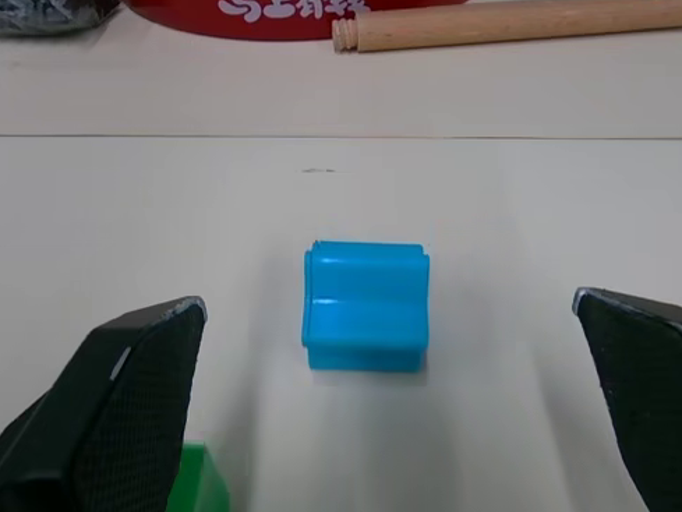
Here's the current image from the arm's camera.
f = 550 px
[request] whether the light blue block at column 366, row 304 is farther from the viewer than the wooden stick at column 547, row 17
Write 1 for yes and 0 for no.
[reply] 0
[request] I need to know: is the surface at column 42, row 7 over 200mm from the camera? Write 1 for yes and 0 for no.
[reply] 1
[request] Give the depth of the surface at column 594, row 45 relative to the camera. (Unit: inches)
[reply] Around 9.9in.
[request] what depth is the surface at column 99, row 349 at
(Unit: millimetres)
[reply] Roughly 71mm from the viewpoint.
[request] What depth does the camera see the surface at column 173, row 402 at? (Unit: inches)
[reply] Close to 3.3in.
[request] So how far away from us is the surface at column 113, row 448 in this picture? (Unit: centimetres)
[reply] Estimated at 6.3cm.
